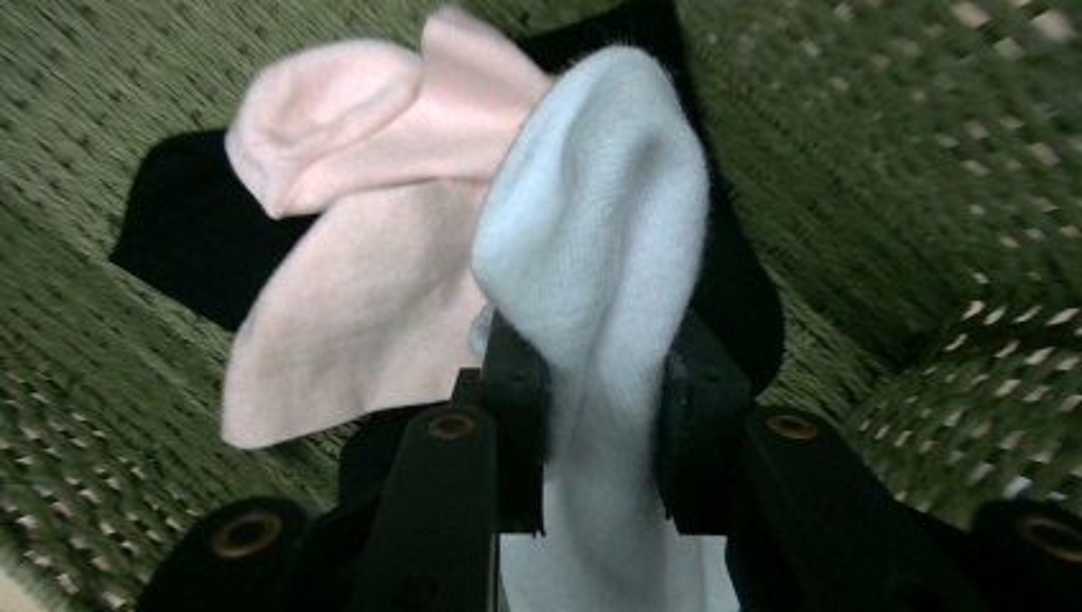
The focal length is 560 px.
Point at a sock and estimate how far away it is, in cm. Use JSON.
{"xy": [373, 133], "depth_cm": 18.4}
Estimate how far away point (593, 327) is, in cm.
7.9
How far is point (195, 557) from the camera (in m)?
0.052
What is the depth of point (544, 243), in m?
0.077
